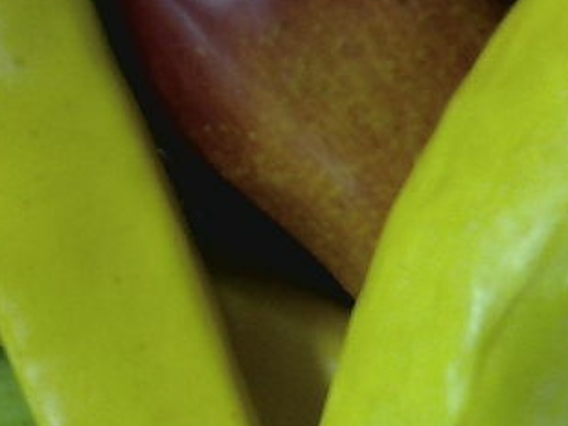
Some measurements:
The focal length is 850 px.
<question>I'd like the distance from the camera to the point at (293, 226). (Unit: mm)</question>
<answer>~158 mm</answer>
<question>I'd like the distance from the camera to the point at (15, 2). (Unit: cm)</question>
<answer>~13.5 cm</answer>
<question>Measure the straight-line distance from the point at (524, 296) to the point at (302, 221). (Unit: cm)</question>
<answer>~5.4 cm</answer>
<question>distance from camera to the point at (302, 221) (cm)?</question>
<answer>~15.4 cm</answer>
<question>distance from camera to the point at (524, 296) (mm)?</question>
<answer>~108 mm</answer>
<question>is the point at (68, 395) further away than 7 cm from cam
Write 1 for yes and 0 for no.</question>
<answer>1</answer>
